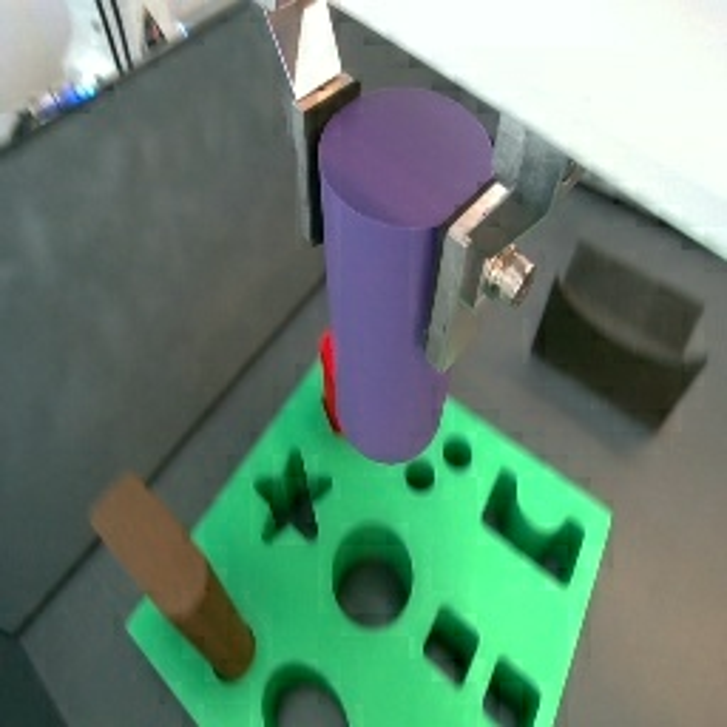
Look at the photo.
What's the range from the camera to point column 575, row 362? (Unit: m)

about 0.406 m

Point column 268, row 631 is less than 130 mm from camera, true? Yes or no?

no

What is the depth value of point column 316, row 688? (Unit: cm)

about 29.8 cm

